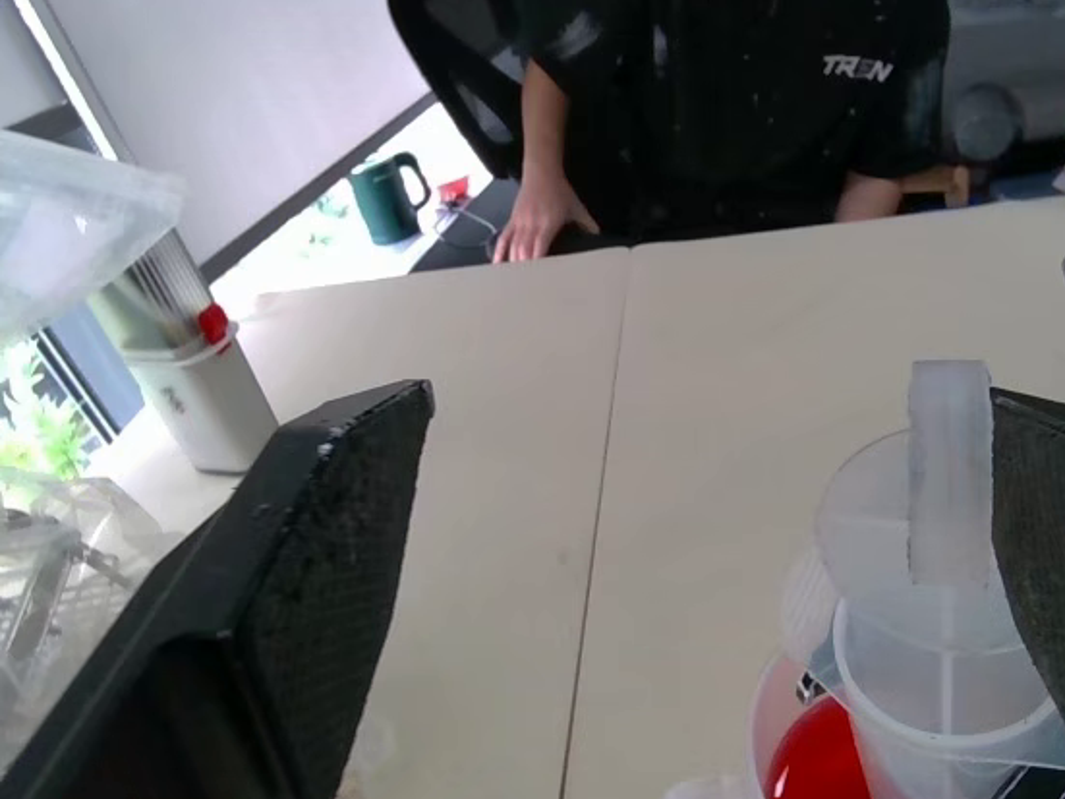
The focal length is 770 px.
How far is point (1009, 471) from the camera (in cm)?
8.9
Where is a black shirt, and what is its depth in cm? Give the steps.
Location: (756, 60)
Edge pixels: (538, 62), (942, 62)
Size in pixels = 942 - 538 = 404 px
True size ≈ 47.5 cm
Depth = focal length × true size / size in pixels = 770 × 47.5 / 404 = 90.5 cm
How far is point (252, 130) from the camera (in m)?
1.08
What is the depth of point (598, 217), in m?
0.99
